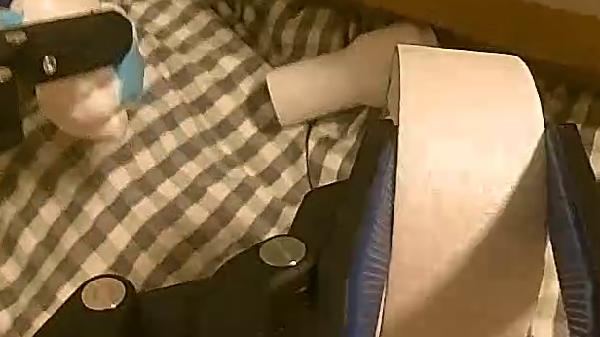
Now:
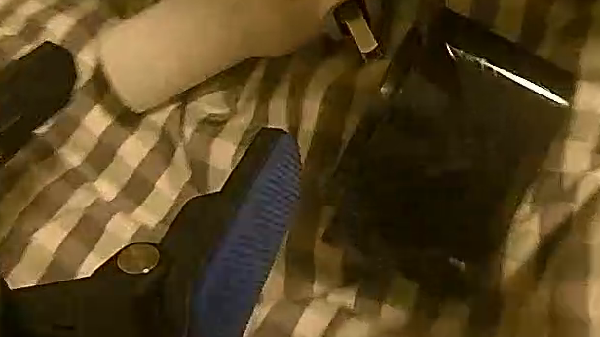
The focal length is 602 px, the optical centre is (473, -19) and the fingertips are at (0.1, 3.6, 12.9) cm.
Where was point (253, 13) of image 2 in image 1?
[368, 79]
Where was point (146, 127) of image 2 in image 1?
[282, 137]
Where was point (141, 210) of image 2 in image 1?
[271, 188]
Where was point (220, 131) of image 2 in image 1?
[333, 146]
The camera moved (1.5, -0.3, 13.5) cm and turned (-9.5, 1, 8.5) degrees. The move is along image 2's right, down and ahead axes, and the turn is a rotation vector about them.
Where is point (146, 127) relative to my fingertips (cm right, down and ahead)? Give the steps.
Match in image 1: (282, 137)
Lens distortion: too large to triangulate
Depth by eye ≈ 18.9 cm
Right of the camera ≈ -11.8 cm
Down from the camera ≈ 5.2 cm
From the fingertips = (right, down, depth) - fingertips = (-11.8, 5.2, 18.9) - (0.1, 3.6, 12.9) = (-11.9, 1.6, 6.0) cm
Between the fingers? no
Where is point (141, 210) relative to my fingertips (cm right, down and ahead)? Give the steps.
Match in image 1: (271, 188)
Lens distortion: too large to triangulate
Depth by eye ≈ 17.6 cm
Right of the camera ≈ -11.6 cm
Down from the camera ≈ 8.0 cm
From the fingertips = (right, down, depth) - fingertips = (-11.6, 8.0, 17.6) - (0.1, 3.6, 12.9) = (-11.7, 4.4, 4.7) cm
Between the fingers? no
